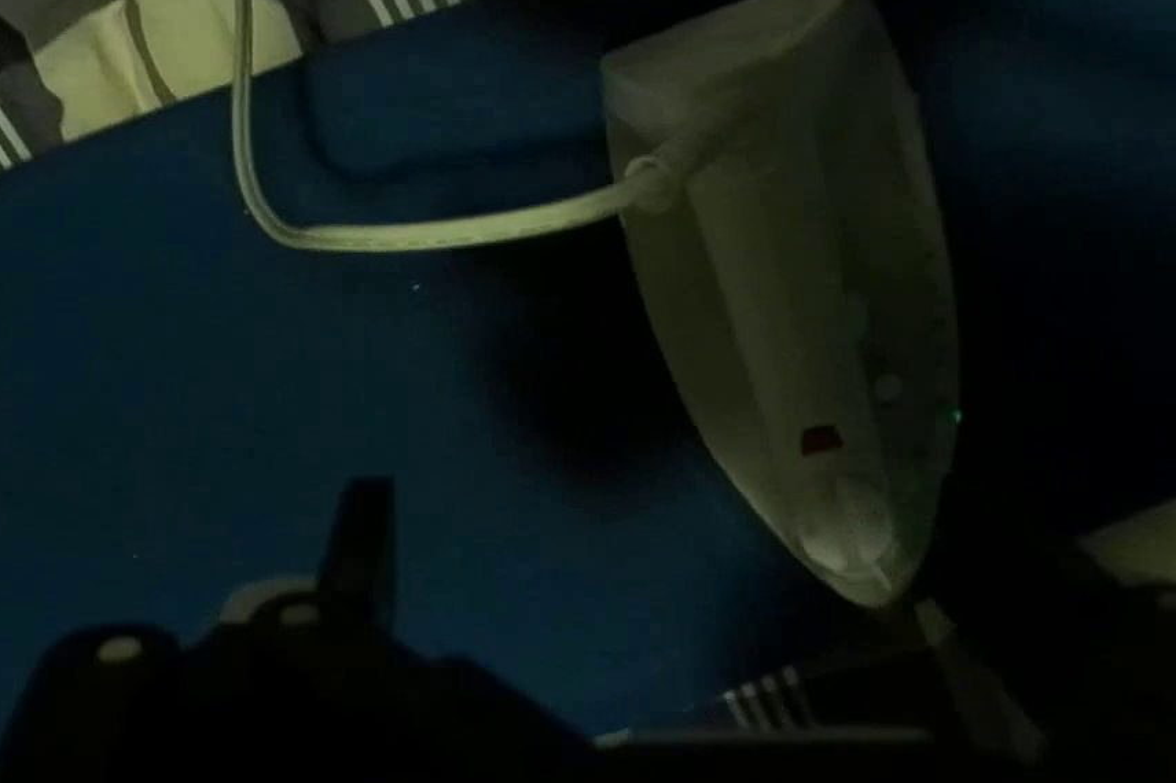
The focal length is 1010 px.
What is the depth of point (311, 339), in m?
0.466
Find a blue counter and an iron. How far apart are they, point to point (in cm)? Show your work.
Blue counter: at (7, 452), depth ≈ 52.0 cm
Iron: at (792, 276), depth ≈ 28.3 cm
Difference across the image ≈ 33.8 cm
Depth difference = 52.0 - 28.3 = 23.7 cm
Distance = √(difference across the image² + depth difference²) = √(33.8² + 23.7²) = 41.3 cm
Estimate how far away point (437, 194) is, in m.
0.433
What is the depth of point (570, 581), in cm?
47.1
